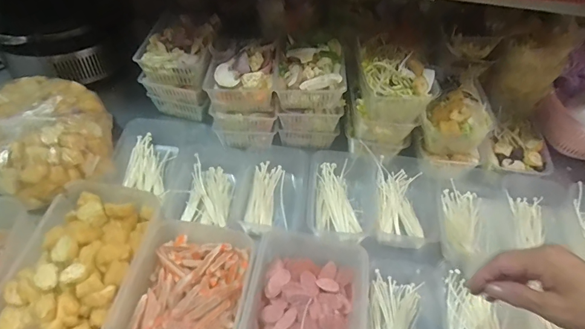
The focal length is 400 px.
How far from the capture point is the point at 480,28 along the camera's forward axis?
2.124 ft

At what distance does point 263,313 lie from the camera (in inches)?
20.53

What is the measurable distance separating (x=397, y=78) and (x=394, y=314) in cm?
33.8

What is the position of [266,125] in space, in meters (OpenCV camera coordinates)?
(-0.043, -0.065, 0.663)

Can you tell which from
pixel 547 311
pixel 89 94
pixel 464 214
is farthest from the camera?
pixel 89 94

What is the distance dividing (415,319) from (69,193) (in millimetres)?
520

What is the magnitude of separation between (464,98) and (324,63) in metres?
0.233

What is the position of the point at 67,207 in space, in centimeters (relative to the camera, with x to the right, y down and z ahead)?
(-32.5, 6.2, 57.4)

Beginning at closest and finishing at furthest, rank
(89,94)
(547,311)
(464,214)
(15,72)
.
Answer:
1. (547,311)
2. (464,214)
3. (89,94)
4. (15,72)

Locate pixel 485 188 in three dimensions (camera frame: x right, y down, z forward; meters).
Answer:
(0.317, 0.039, 0.651)

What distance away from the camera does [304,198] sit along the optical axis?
0.647 metres

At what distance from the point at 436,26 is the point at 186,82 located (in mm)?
428

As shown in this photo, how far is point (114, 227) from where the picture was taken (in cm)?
55.4

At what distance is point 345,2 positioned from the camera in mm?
668

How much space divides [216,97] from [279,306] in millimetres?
333

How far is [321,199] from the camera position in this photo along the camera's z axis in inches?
25.58

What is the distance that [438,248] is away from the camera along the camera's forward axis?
1.925 feet

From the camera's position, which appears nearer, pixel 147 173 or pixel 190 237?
pixel 190 237

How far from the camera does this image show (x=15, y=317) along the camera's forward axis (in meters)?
0.459

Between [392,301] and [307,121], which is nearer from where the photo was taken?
[392,301]

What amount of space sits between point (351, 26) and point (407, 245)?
372 mm

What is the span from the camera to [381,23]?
2.184 ft

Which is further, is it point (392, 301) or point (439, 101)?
point (439, 101)
